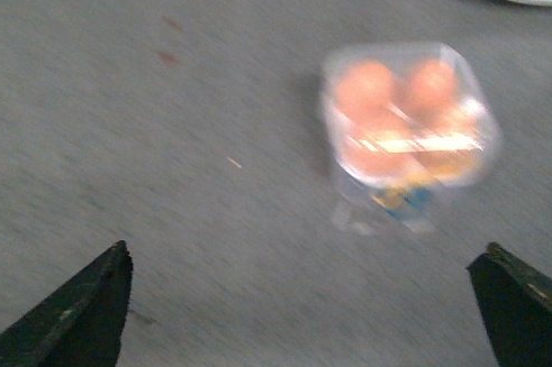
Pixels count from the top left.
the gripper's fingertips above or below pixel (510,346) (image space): above
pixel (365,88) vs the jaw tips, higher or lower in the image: higher
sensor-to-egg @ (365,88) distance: 29.8 cm
